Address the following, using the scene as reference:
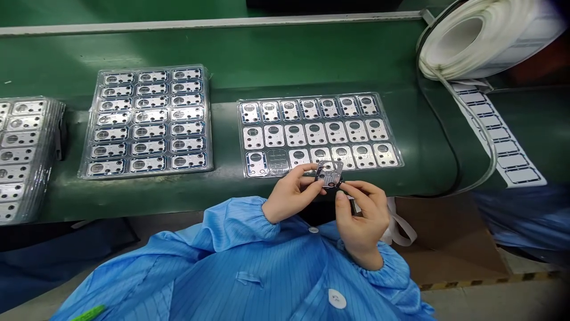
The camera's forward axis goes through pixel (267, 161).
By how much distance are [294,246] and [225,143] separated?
0.28 meters

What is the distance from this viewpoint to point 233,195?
0.27 metres

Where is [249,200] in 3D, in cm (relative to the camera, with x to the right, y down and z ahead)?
(-3.0, 8.7, 24.0)

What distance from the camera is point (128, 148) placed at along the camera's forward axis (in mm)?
273

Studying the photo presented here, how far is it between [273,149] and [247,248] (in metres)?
0.22

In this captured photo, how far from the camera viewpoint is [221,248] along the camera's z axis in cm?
19.8

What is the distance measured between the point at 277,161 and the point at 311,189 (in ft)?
0.34

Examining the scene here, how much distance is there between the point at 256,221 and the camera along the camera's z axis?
20.1cm

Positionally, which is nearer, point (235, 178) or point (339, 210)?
point (339, 210)

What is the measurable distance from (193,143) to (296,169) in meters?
0.21

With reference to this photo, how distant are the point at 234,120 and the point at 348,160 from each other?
0.862 ft

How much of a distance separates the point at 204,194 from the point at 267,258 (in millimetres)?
169

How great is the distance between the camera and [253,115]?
308mm

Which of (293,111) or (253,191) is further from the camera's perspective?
(293,111)

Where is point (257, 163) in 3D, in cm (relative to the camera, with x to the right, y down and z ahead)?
(-1.9, 0.6, 28.3)

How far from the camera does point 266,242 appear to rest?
225mm

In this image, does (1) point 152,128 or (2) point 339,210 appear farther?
(1) point 152,128

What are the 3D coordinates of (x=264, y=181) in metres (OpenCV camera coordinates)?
(-0.004, 0.052, 0.276)

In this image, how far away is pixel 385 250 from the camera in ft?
0.78

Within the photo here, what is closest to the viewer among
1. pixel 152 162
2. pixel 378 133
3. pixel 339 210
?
pixel 339 210

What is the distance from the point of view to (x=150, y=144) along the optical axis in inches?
10.85

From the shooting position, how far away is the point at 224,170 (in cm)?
28.5

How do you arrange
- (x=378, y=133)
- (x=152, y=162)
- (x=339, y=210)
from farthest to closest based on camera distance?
(x=378, y=133), (x=152, y=162), (x=339, y=210)
